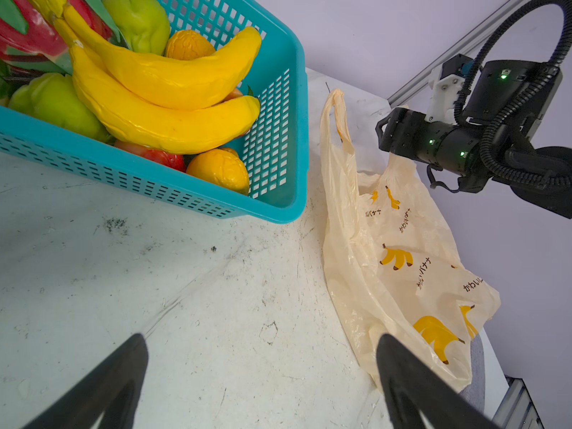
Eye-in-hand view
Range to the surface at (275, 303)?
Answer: 0.293 metres
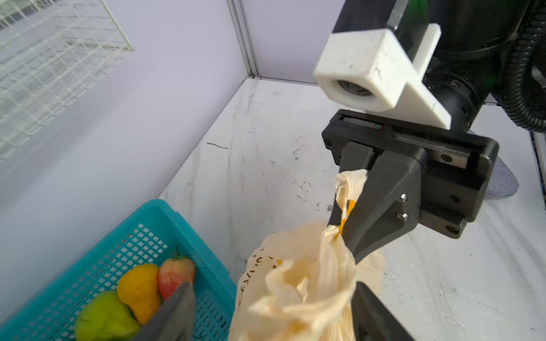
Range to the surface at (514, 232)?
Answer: 0.381 metres
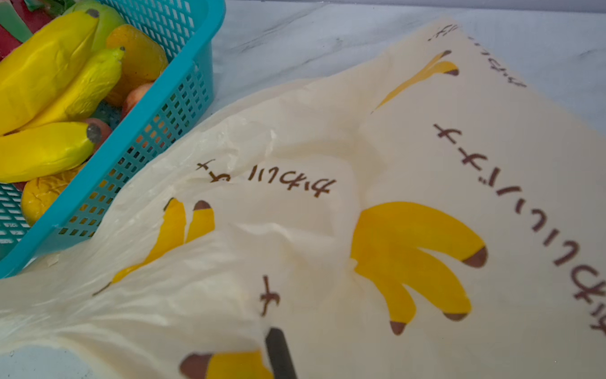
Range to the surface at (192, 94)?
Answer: 0.260 metres
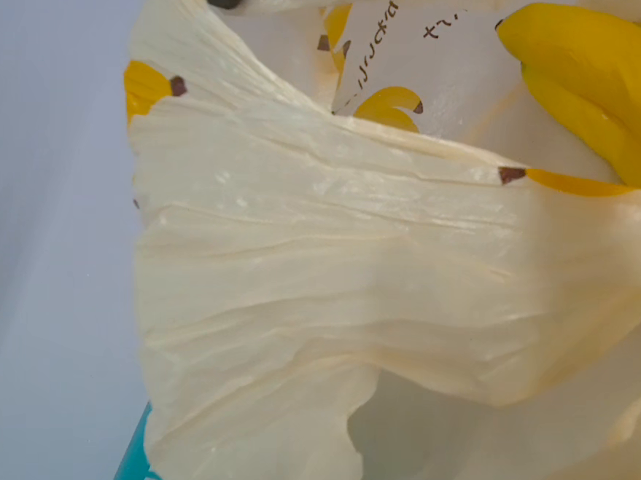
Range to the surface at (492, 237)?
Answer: 0.110 metres
